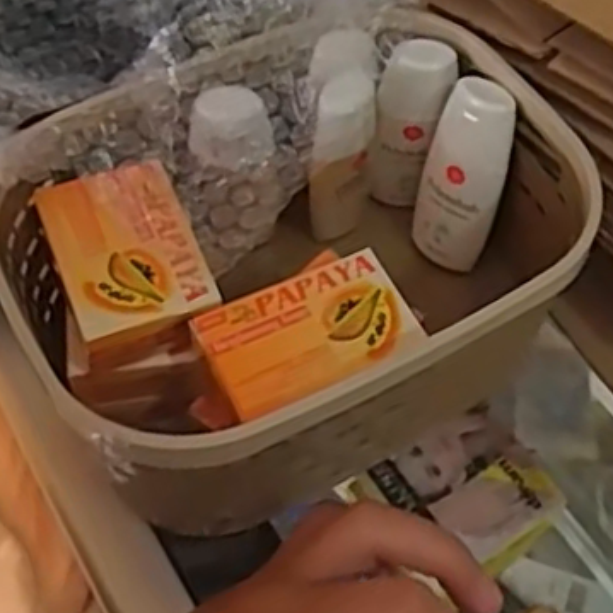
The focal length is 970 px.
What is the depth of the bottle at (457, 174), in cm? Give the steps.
Edges: (492, 81), (440, 266)
Actual span ≈ 8.8 cm
Span in pixels = √((492 - 440)² + (266 - 81)²) = 192 px
Depth = focal length · actual span / span in pixels = 970 · 8.8 / 192 = 44.5 cm
